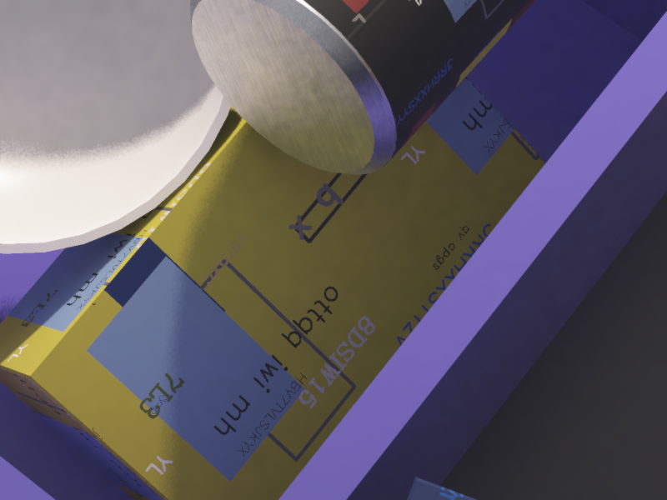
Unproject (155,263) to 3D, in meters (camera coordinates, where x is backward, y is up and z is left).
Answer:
(-0.605, -0.004, 0.054)

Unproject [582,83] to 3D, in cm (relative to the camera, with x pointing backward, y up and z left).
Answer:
(-72.7, 6.0, -9.0)

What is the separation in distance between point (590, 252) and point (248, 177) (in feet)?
0.36

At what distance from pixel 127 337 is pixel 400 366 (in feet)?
0.37

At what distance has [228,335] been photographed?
616 millimetres

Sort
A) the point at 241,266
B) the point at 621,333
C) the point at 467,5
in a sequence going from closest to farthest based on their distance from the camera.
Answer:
the point at 467,5
the point at 241,266
the point at 621,333

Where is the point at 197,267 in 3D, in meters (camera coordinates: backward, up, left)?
(-0.611, -0.005, 0.041)

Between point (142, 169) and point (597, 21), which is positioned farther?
point (597, 21)

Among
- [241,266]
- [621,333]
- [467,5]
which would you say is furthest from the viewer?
[621,333]

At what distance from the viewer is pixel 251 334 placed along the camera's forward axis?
0.62 meters

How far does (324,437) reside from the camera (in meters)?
0.63

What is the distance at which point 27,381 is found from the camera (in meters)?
0.60

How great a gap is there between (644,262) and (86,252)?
0.20 metres

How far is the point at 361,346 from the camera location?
636 mm

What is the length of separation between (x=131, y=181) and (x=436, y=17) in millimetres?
128

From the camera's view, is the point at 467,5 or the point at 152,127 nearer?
the point at 467,5

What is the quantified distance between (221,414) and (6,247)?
83 millimetres

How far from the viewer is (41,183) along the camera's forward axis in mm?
641

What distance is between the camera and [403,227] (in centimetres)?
64.1

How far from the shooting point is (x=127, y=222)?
0.61 meters

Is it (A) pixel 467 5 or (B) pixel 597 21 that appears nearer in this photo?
(A) pixel 467 5

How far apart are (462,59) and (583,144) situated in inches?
1.96

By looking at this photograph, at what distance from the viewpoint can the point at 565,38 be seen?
28.84 inches
